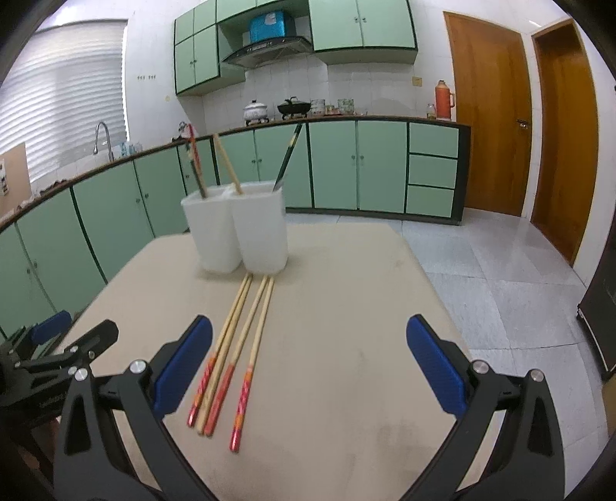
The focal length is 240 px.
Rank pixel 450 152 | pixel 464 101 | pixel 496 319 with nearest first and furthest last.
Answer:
pixel 496 319, pixel 450 152, pixel 464 101

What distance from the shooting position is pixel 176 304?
301mm

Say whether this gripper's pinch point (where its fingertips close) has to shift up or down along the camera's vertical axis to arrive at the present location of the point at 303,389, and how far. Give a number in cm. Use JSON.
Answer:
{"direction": "down", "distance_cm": 8.9}

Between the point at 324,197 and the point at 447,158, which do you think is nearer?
the point at 447,158

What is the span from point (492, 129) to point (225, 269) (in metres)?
2.481

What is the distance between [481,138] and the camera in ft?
5.226

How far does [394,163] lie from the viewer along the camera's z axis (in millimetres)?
1558

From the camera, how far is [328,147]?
1.662 meters

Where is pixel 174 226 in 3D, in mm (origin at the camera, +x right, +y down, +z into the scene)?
(-1083, -210, 1656)

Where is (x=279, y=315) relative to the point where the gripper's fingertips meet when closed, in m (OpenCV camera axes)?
(-0.038, 0.040, 0.147)

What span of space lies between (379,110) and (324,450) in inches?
91.39

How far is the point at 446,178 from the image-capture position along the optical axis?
146.5 centimetres

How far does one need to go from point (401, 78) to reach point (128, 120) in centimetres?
254.1

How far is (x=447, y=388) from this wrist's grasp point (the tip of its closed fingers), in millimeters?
82

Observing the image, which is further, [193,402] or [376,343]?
[376,343]

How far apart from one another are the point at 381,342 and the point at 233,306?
0.612 feet

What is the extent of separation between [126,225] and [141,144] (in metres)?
1.000

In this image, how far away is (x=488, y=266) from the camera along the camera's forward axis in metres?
1.133

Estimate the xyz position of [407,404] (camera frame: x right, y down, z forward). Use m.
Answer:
(0.085, 0.132, 0.162)

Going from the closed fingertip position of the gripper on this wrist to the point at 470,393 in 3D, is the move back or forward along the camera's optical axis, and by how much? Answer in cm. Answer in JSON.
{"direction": "back", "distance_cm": 7.6}

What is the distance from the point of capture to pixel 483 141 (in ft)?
5.234

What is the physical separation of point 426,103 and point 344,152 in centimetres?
100.5

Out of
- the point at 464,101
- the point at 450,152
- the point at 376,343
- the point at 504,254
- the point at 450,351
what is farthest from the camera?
the point at 464,101

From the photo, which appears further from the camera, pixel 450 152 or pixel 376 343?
pixel 450 152

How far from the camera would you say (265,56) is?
160.6cm

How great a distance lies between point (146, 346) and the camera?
0.749 feet

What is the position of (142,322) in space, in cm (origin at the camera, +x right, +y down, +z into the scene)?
(-24.1, 10.1, 26.5)
